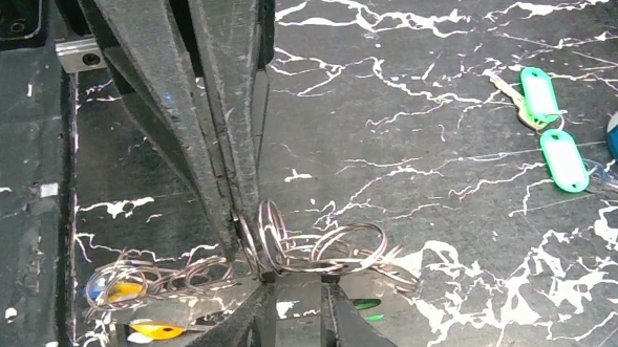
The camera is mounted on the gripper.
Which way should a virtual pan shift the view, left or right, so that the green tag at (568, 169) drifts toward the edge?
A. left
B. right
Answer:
A. left
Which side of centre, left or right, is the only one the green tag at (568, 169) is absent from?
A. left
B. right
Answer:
A. left
